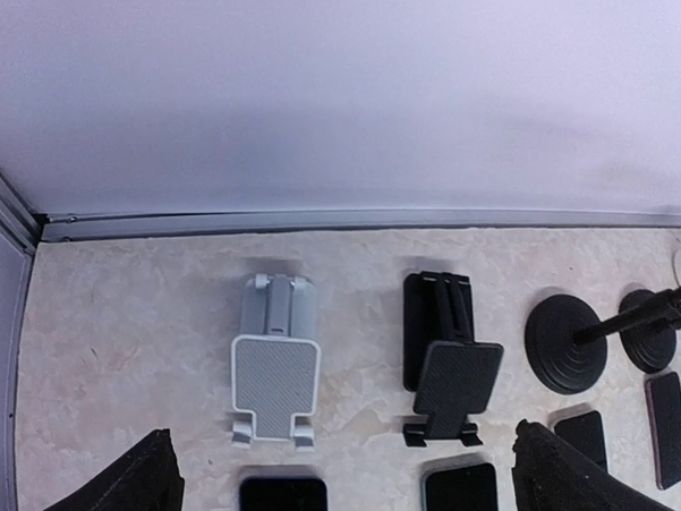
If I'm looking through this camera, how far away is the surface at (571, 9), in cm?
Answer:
Roughly 21.1 cm
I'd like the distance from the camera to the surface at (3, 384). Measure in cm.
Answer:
Roughly 28.1 cm
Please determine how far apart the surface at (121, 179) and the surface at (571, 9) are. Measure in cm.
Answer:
Roughly 40.9 cm
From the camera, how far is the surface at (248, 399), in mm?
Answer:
Roughly 290 mm
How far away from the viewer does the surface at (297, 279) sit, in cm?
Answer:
Roughly 34.8 cm
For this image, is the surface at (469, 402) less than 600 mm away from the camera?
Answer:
Yes
